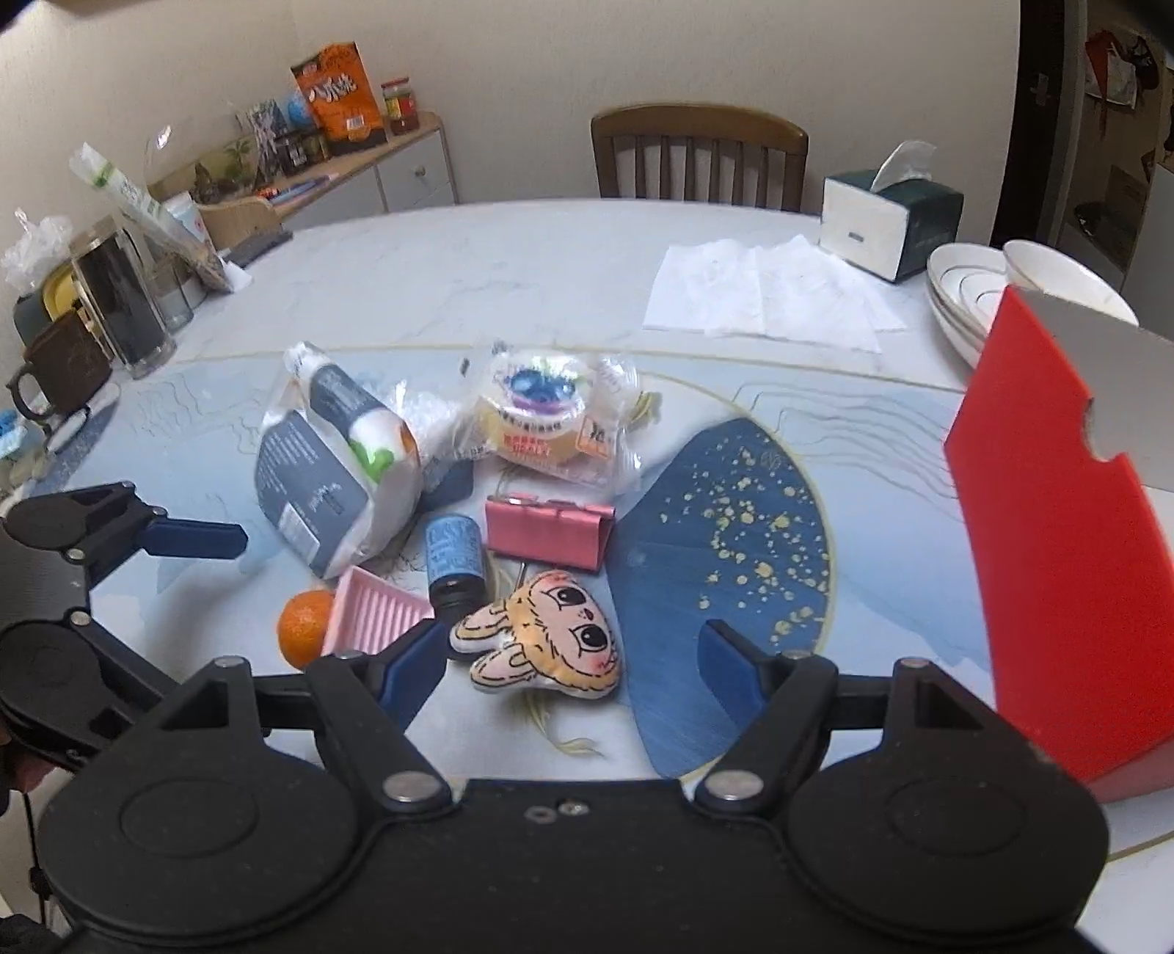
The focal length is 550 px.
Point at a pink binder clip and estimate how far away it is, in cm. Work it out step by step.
Pixel: (527, 528)
Opposite edges: (486, 522), (607, 540)
Apparent size = √((607 - 486)² + (540 - 522)²) = 122 px
Real size ≈ 5.3 cm
Distance from the camera = focal length × real size / apparent size = 550 × 5.3 / 122 = 23.9 cm
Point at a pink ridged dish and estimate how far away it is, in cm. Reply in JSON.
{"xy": [373, 610], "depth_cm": 20.2}
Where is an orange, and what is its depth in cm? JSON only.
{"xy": [303, 621], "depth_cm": 19.1}
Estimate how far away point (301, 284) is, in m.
0.500
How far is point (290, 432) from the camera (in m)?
0.259
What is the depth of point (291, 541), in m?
0.242
